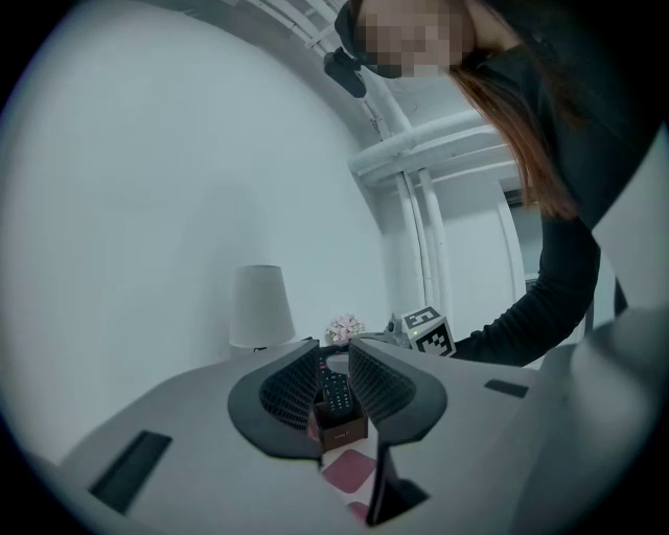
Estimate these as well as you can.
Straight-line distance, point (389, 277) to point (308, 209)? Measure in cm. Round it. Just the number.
99
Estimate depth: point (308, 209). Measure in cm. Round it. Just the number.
71
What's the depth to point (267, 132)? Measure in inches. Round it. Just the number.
21
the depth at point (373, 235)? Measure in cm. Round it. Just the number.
127
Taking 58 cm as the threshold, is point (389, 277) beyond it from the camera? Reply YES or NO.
YES.
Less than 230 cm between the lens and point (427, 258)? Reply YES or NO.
YES.
